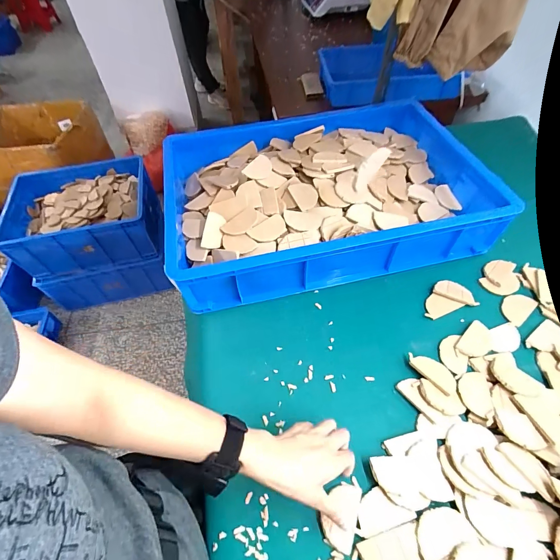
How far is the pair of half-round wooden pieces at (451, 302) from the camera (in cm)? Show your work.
Endpoints: (425, 314), (474, 298)
Actual size ≈ 9.3 cm
Size in pixels = √((474 − 425)² + (314 − 298)²) = 52 px
Focal length ≈ 320 px
Depth = focal length × actual size / size in pixels = 320 × 9.3 / 52 = 57.2 cm
